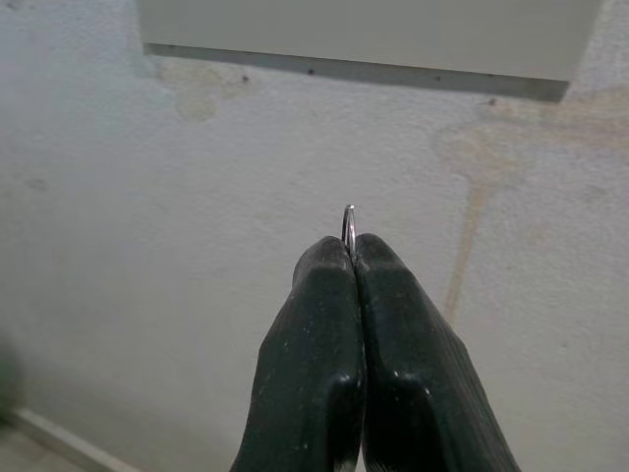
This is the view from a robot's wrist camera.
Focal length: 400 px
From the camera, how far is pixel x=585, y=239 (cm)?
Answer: The depth is 24.8 cm.
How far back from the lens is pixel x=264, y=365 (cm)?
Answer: Looks like 6.2 cm.
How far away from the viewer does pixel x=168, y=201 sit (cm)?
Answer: Maybe 38.2 cm.
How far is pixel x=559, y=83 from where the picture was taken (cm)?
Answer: Pixel x=559, y=83 sits about 22.1 cm away.
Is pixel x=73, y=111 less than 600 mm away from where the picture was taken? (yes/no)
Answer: Yes
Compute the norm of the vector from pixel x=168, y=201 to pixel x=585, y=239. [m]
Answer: Straight line: 0.338 m.
